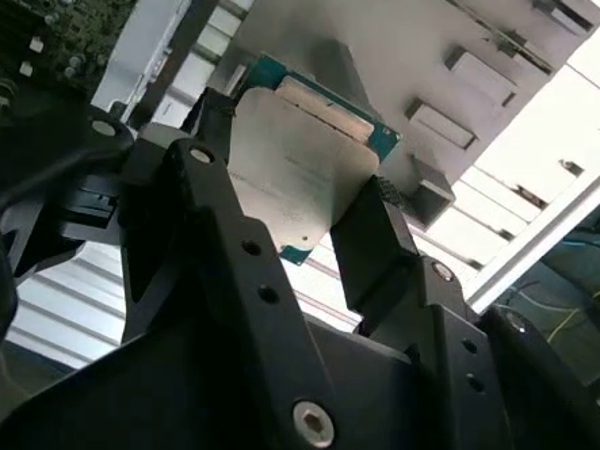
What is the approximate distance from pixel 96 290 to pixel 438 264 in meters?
0.454

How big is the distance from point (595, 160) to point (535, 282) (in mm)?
1222

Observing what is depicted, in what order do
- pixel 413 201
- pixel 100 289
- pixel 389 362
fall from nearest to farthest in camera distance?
1. pixel 389 362
2. pixel 413 201
3. pixel 100 289

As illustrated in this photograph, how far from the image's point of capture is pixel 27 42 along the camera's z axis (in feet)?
1.181

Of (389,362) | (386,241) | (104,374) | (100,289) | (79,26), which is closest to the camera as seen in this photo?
(104,374)

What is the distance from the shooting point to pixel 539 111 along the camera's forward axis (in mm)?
433

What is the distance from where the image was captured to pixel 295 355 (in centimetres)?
7.3

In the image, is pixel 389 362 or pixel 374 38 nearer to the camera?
pixel 389 362

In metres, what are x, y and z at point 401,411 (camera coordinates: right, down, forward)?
(0.015, 0.028, 0.085)

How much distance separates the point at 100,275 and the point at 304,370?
47.8cm

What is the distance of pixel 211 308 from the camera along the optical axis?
3.17 inches

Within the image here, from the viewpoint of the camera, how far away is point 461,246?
1.656ft

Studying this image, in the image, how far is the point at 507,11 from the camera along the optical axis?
1.253ft

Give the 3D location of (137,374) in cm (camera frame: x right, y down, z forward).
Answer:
(-2.1, 1.9, 6.9)

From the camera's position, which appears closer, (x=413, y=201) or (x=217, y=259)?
(x=217, y=259)

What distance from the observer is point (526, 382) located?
10.8 cm

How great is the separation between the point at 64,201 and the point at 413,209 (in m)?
0.377

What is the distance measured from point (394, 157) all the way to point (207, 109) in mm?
323

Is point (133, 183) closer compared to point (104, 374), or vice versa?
point (104, 374)

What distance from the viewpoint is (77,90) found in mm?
386

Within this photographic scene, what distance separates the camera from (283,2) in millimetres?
371

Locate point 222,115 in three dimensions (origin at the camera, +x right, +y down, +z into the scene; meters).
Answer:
(-0.020, -0.028, 0.136)

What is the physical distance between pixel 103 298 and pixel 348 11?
0.353m
